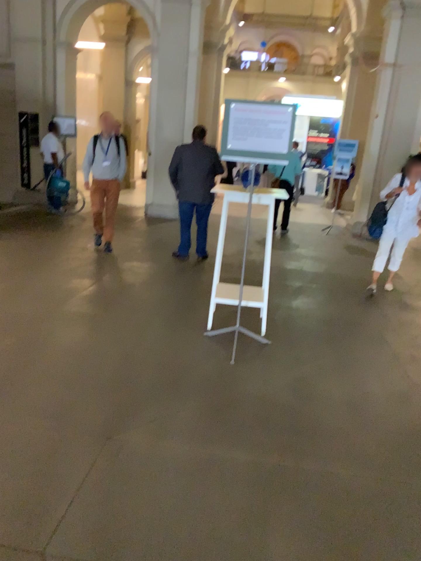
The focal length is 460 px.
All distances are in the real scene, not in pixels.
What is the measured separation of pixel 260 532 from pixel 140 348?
180 centimetres

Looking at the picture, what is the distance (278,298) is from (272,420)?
2.34 m

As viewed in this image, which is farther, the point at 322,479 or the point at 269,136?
the point at 269,136

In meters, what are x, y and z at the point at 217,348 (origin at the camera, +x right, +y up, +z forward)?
(0.04, -0.54, 3.57)

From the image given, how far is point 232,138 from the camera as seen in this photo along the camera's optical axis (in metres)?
3.24

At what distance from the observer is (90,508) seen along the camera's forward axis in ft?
6.36

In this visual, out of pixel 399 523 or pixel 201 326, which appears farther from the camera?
pixel 201 326

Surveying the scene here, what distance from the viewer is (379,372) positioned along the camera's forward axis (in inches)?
134

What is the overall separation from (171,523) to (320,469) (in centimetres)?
81

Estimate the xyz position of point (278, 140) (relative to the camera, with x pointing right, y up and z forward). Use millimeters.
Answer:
(463, 957, 3203)

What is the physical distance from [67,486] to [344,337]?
2.67 metres

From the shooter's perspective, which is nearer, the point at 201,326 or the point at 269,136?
the point at 269,136

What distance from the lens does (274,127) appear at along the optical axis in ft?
10.5

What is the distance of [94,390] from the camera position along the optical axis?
111 inches

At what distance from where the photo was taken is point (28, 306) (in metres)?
4.03

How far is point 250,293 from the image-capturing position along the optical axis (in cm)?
413

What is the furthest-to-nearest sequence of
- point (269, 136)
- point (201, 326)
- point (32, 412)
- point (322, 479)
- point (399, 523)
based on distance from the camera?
point (201, 326)
point (269, 136)
point (32, 412)
point (322, 479)
point (399, 523)

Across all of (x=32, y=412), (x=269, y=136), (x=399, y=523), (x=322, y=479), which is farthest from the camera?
(x=269, y=136)

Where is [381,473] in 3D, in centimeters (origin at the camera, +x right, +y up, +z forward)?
(85, -97, 231)

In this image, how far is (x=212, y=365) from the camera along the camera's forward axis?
10.8 feet

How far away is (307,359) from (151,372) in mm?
1200

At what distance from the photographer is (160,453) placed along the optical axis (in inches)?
91.3

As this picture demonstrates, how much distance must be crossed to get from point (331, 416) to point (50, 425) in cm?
160
